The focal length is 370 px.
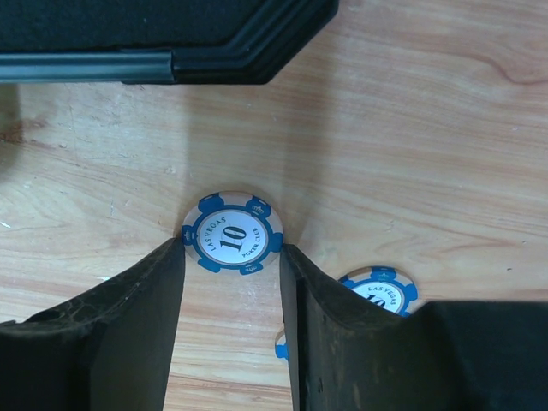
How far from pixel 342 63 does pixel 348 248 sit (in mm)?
74

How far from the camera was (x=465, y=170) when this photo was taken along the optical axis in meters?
0.136

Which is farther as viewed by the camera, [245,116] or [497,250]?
[497,250]

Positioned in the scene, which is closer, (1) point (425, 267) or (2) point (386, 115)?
(2) point (386, 115)

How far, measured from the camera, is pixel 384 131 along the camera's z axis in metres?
0.125

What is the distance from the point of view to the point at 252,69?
0.061m

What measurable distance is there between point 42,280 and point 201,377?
3.91 inches

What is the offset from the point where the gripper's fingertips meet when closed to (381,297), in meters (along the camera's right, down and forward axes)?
(0.065, 0.024, 0.018)

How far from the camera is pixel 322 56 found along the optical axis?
4.36 inches

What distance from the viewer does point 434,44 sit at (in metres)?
0.111

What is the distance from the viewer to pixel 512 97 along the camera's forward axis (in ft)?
0.399

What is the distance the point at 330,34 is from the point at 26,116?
0.328ft

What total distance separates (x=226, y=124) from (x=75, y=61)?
0.065 m

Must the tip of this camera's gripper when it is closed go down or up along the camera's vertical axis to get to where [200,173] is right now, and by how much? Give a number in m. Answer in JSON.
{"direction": "up", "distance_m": 0.029}

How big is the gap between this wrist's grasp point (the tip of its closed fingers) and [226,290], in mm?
27

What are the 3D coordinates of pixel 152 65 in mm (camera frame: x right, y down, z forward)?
(-20, -23, 59)

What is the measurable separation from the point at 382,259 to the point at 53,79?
0.446ft

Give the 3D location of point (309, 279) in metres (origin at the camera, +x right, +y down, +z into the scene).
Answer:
(0.009, 0.020, 0.100)

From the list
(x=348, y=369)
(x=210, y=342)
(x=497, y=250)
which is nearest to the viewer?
(x=348, y=369)

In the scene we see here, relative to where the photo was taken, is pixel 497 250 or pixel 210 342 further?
pixel 210 342

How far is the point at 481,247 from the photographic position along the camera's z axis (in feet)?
0.516

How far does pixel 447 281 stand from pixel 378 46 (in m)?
0.108

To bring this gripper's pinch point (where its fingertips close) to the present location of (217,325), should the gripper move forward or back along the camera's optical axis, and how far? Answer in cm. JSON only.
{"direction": "forward", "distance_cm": 2.8}

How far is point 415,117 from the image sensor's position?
0.123 meters

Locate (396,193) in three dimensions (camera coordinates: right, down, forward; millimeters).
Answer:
(45, -5, 140)

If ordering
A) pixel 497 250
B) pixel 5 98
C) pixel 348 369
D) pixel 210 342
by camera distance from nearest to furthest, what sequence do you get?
pixel 348 369 → pixel 5 98 → pixel 497 250 → pixel 210 342

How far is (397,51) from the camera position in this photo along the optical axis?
11.1 cm
